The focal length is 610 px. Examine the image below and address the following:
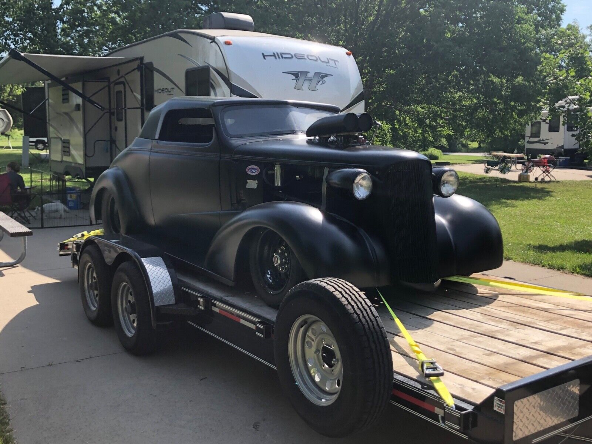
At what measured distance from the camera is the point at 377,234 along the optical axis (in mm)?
4141

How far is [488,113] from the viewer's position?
61.0ft

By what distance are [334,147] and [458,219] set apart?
1084 mm

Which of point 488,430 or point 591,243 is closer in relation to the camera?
point 488,430

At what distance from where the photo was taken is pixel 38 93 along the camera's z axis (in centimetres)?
1770

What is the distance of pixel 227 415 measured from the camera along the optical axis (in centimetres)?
422

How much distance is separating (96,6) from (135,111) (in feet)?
30.2

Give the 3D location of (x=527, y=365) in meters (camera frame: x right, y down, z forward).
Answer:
(1.19, 0.74, 3.16)

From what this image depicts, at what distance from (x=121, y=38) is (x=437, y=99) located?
964 cm

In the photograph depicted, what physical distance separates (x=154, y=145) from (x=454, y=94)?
46.5ft

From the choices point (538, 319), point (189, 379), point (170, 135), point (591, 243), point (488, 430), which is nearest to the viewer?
point (488, 430)

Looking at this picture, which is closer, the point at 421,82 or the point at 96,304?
the point at 96,304

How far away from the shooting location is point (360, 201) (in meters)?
4.22

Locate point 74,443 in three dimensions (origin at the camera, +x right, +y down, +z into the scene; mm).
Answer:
(-1378, 1383, 3820)

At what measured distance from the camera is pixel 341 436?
3.28 meters

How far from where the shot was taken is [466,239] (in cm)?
455

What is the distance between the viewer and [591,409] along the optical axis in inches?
117

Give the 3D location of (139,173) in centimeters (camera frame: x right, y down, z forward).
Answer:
(-155, -48, 609)

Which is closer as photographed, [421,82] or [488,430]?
[488,430]

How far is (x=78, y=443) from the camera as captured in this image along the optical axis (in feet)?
12.6

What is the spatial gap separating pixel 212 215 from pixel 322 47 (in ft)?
19.4

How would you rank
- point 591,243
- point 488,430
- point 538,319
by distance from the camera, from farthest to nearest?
point 591,243 → point 538,319 → point 488,430

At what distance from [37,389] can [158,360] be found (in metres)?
0.99
